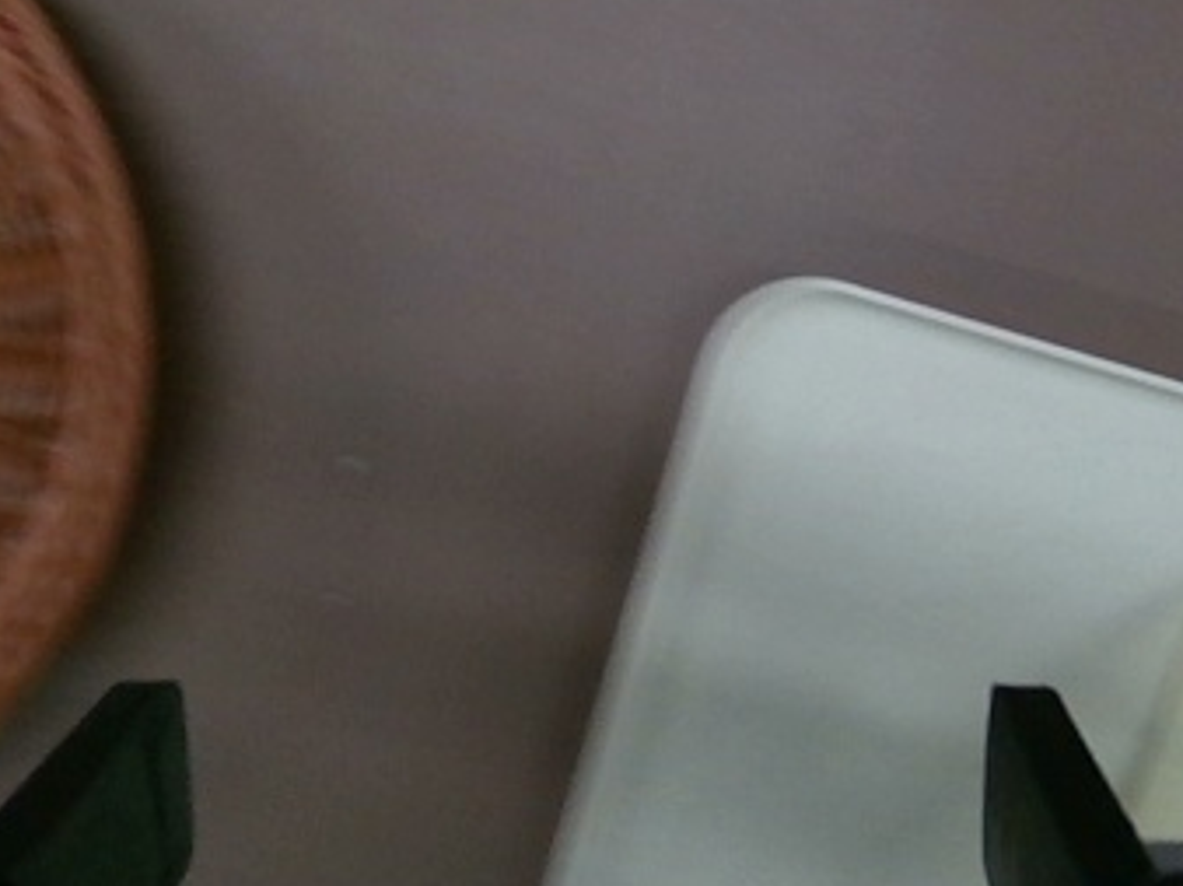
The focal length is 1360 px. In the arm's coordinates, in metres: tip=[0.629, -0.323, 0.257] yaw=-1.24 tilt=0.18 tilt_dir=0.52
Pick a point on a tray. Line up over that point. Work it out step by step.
Tray: at (901, 600)
Spot straight below the gripper: (682, 445)
Offset right in the picture ≈ 0.066 m
Offset up in the picture ≈ -0.048 m
Picture right, in the arm's axes = (cos(yaw), sin(yaw)) = (cos(-1.24), sin(-1.24)) = (0.325, -0.946)
Picture up, in the arm's axes = (-sin(yaw), cos(yaw)) = (0.946, 0.325)
Move = offset right * picture right + offset up * picture up = 0.066 * (0.325, -0.946) + (-0.048) * (0.946, 0.325) = (-0.024, -0.078) m
Goal = tip + move = (0.629, -0.323) + (-0.024, -0.078) = (0.605, -0.401) m
Length of the move = sqrt((-0.024)^2 + (-0.078)^2) = 0.082 m
Already lined up (within 0.02 m)? 0.082 >= 0.02, so no
